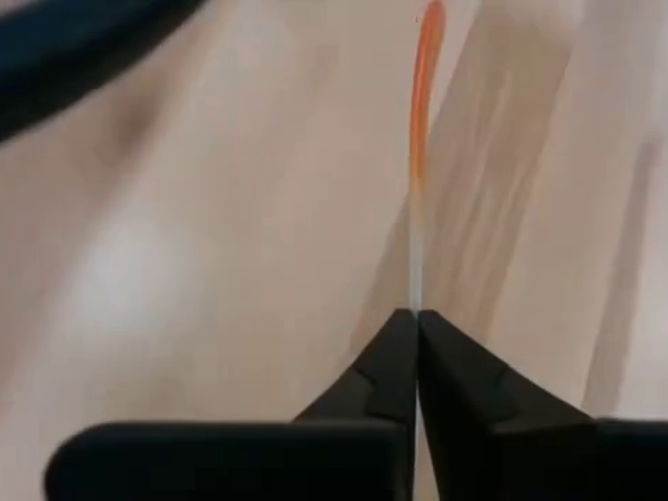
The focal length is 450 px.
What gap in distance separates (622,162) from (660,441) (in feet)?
0.694

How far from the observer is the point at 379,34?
7.57 inches

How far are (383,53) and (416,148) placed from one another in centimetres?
4.4

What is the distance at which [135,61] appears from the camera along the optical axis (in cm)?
17.1

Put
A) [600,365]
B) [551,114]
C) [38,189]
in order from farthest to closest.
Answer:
1. [551,114]
2. [600,365]
3. [38,189]

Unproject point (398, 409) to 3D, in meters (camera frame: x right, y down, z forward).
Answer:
(0.009, 0.021, 0.060)

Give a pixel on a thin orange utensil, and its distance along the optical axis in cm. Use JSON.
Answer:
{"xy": [425, 98], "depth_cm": 19.0}

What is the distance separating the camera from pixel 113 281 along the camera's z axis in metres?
0.154

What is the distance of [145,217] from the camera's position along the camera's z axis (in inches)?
6.31

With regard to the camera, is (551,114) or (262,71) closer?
(262,71)

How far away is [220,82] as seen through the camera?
0.175 m

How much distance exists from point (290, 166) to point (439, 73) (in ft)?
0.262

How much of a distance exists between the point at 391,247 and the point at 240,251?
5.6 centimetres

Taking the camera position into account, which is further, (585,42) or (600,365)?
(585,42)

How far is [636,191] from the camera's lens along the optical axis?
200 mm

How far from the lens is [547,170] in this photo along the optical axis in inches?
7.62

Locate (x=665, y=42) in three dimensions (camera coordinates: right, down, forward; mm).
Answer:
(176, -111, 222)

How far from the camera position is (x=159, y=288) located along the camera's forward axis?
156 mm
